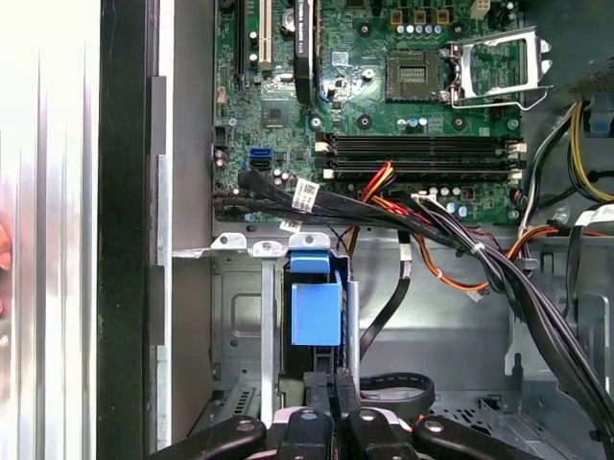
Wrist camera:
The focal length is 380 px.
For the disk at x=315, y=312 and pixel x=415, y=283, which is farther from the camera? pixel x=415, y=283
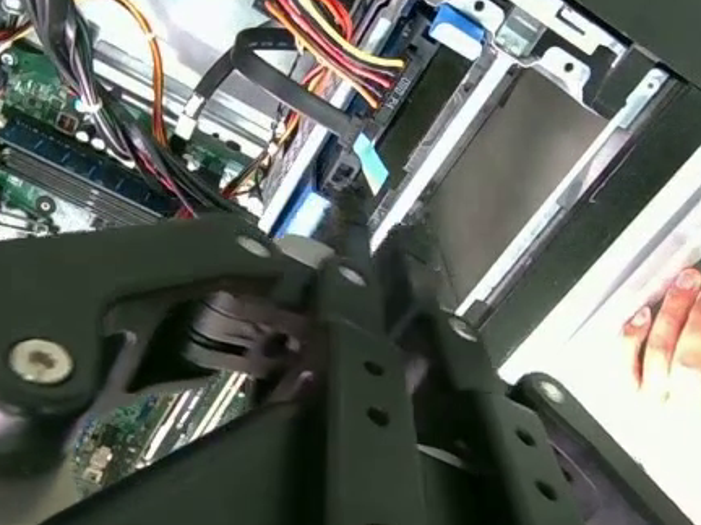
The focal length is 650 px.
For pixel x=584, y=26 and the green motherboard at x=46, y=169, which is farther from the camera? the green motherboard at x=46, y=169
